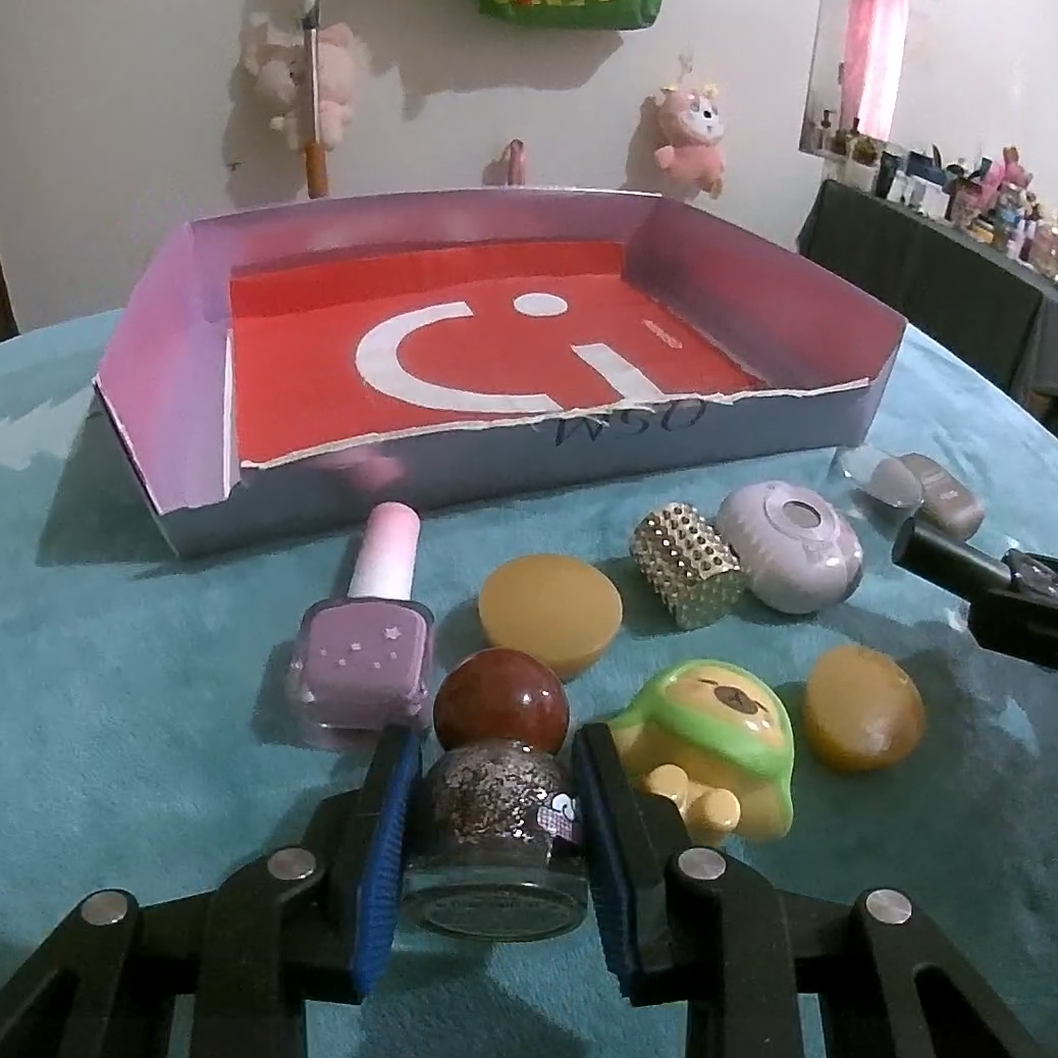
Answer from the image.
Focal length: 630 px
When the purple nail polish is dragged toward the photo's centre, which side of it leads, right or left?
a: right
b: left
Answer:
a
Using pixel coordinates with the origin at the top-left corner, does the glitter bottle seen at column 494, row 826 have a smaller x value than the green-hooded toy?
a: no
b: yes
Answer:
b
After the purple nail polish and the studded gold cylinder seen at column 687, row 566 trade places, the studded gold cylinder seen at column 687, row 566 ends up on which side of where it started in the image, right or left?
a: left
b: right
Answer:
a
Would a left-to-right scan of this photo reach the round brown cap seen at column 499, row 706 before the green-hooded toy?
a: yes
b: no
Answer:
a
Using column numbers that increase to the right, is the column of the studded gold cylinder seen at column 687, row 566 the smaller number compared with the glitter bottle seen at column 494, row 826?
a: yes
b: no
Answer:
b
